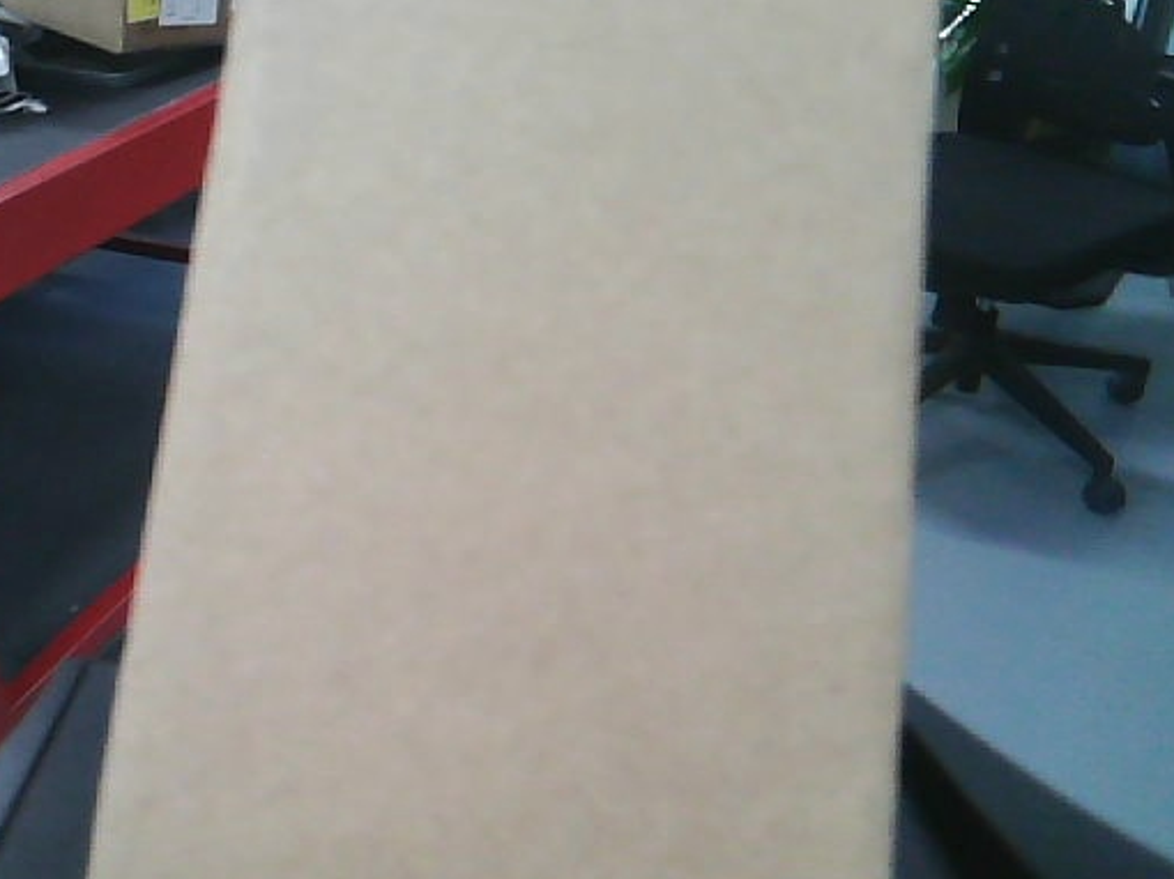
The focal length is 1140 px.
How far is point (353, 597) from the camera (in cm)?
7.4
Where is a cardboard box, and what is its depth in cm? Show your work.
Location: (562, 436)
Endpoints: (163, 437), (913, 482)
Size in pixels = √((913 − 163)² + (482 − 437)²) = 751 px
True size ≈ 5.0 cm
Distance = focal length × true size / size in pixels = 1140 × 5.0 / 751 = 7.6 cm
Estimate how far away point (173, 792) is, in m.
0.073
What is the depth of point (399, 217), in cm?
7.7
